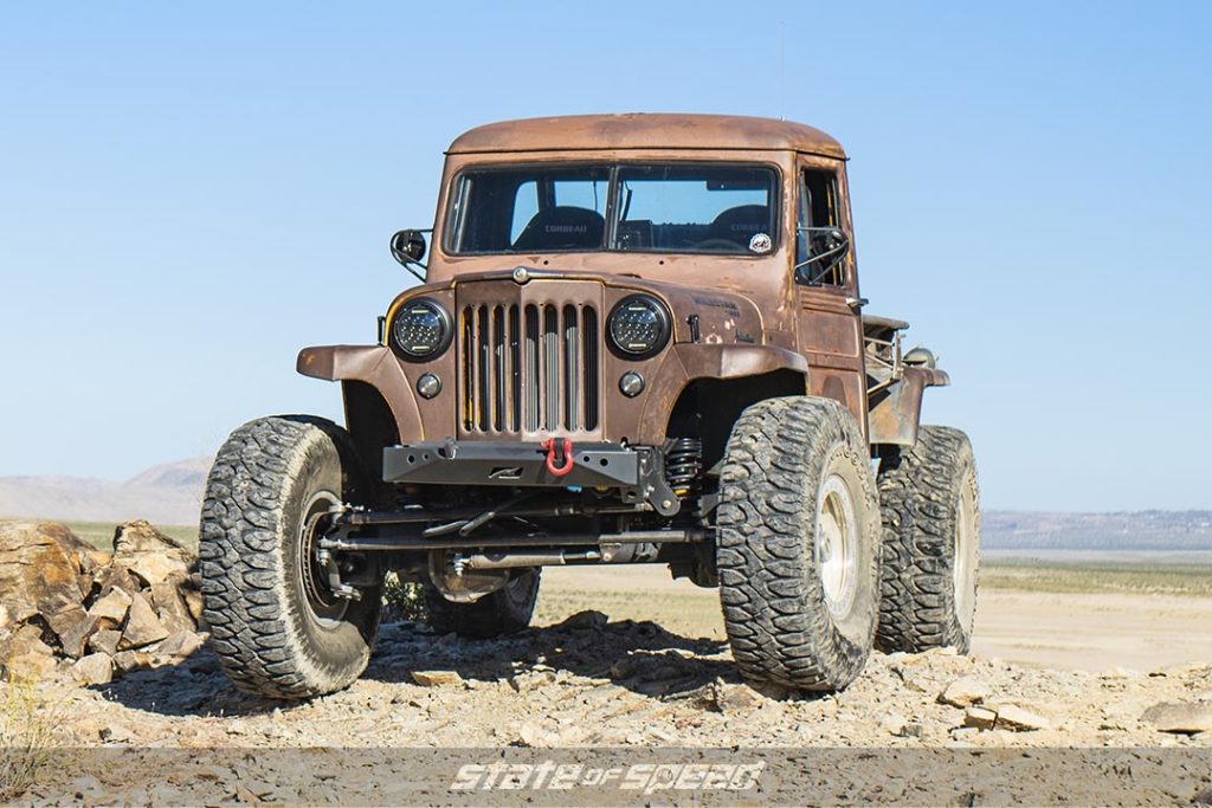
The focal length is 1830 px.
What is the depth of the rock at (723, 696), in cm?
884.4
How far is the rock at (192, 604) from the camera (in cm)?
1225.8
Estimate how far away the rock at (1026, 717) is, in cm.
822.7
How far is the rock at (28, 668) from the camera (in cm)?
1107.8
